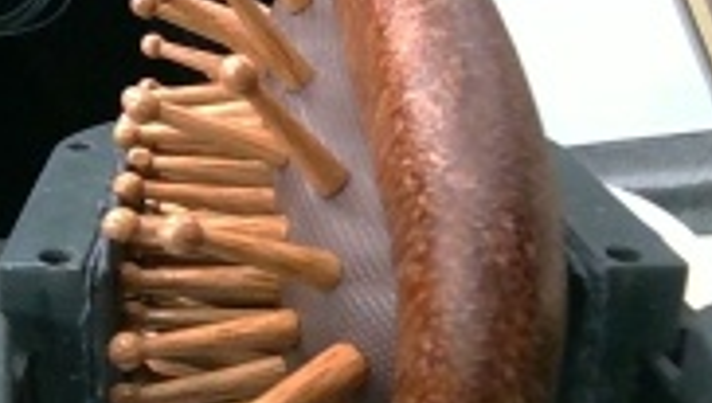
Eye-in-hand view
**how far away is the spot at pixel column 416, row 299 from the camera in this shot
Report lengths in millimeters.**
71 mm.

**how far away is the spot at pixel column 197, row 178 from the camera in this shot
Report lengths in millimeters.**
106 mm.

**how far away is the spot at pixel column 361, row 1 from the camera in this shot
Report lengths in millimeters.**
86 mm.

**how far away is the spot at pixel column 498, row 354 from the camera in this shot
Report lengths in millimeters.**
69 mm.

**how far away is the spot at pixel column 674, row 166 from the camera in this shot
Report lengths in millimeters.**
1590 mm.

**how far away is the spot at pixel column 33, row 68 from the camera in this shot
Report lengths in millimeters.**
1410 mm.

